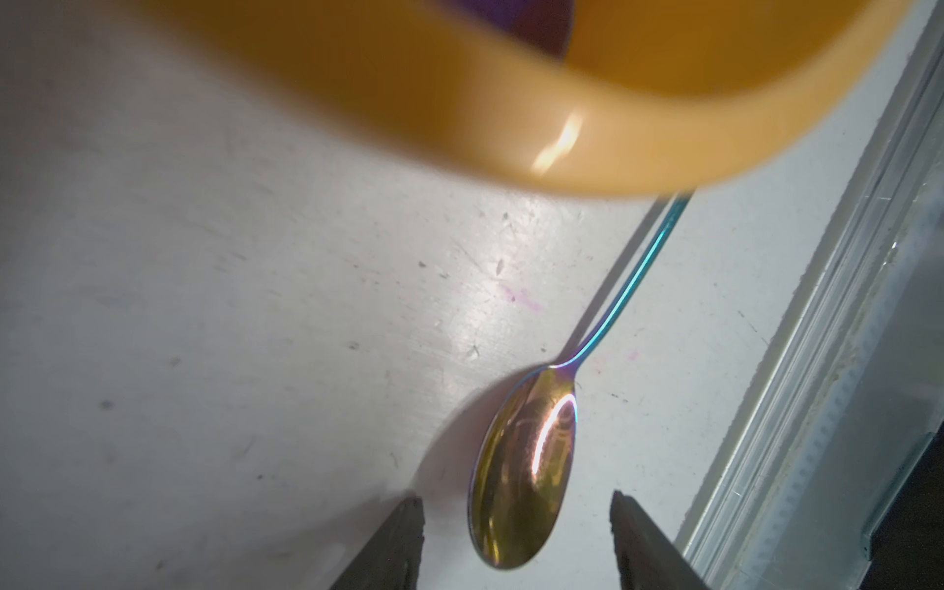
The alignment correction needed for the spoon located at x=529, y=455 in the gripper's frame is 0.01 m to the right and 0.01 m up.
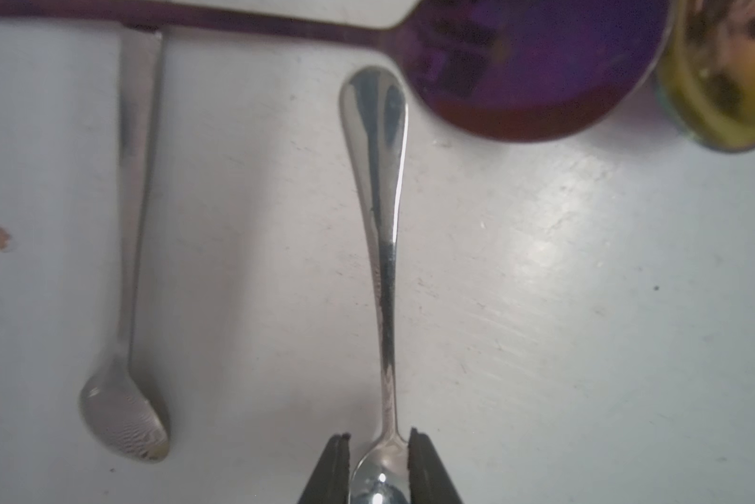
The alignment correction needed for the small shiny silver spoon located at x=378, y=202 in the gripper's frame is 0.00 m to the right and 0.06 m up.
